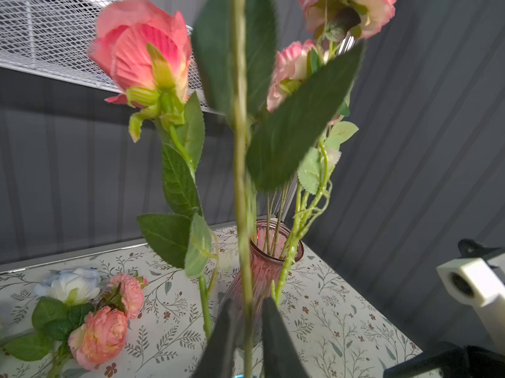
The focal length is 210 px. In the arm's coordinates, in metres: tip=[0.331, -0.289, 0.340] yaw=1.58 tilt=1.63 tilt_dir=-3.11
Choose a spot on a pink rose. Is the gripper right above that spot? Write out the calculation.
Pink rose: at (141, 55)
Spot straight below the gripper: (246, 312)
Offset right in the picture ≈ -0.094 m
Offset up in the picture ≈ 0.092 m
Picture right, in the arm's axes = (cos(yaw), sin(yaw)) = (cos(1.58), sin(1.58)) = (-0.009, 1.000)
Picture up, in the arm's axes = (-sin(yaw), cos(yaw)) = (-1.000, -0.009)
Move = offset right * picture right + offset up * picture up = -0.094 * (-0.009, 1.000) + 0.092 * (-1.000, -0.009) = (-0.091, -0.095) m
Goal = tip + move = (0.331, -0.289) + (-0.091, -0.095) = (0.240, -0.384) m
Distance to move = sqrt((-0.091)^2 + (-0.095)^2) = 0.132 m
Lined up (within 0.02 m)? 0.132 >= 0.02, so no
